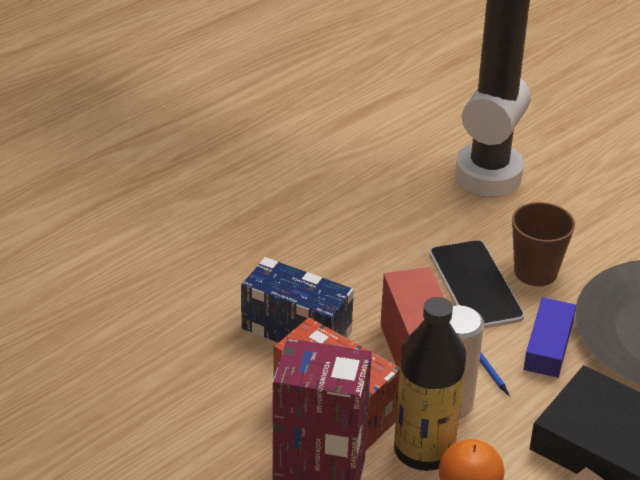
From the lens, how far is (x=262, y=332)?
176.3 cm

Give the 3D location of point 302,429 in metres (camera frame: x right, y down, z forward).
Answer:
(-0.018, 0.196, 1.508)

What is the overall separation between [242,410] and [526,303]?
39.7 cm

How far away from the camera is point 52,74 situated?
220.4 cm

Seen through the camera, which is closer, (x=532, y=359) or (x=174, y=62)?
(x=532, y=359)

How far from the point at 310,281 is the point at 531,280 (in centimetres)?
29.9

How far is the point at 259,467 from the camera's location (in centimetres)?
160.7

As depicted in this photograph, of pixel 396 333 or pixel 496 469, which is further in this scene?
pixel 396 333

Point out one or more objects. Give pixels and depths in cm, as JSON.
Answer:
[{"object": "bottle", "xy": [429, 388], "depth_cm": 152.8}, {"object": "box", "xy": [292, 301], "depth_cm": 171.0}]

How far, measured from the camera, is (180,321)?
1.786 m

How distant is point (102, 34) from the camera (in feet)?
7.531

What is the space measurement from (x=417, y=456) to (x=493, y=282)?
12.90 inches

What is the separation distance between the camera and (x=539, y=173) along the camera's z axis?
203.8cm

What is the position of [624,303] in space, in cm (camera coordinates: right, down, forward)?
(38.0, 7.9, 182.3)

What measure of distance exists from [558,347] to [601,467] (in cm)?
18.7

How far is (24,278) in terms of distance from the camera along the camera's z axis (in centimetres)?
184.2

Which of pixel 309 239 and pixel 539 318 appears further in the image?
pixel 309 239

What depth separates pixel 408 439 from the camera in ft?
5.208
